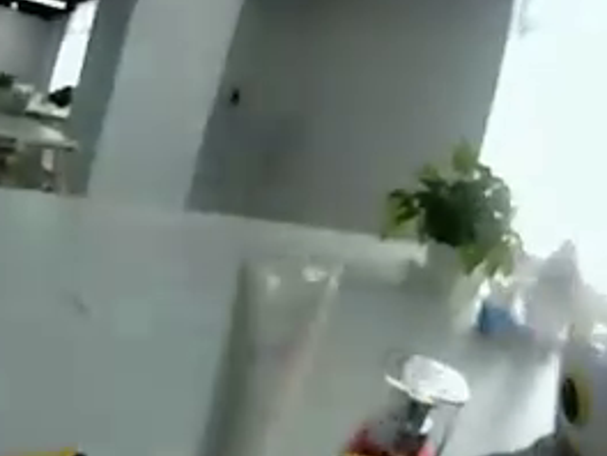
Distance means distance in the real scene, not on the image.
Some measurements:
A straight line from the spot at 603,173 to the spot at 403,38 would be 1.35m long.
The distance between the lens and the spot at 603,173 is 1.96m.
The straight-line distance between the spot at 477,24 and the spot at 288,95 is 1.38m.
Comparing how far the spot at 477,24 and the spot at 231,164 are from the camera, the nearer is the spot at 477,24.
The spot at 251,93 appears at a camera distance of 3.46m.
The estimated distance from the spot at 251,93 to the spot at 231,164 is 0.55m.
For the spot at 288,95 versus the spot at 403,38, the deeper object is the spot at 288,95.
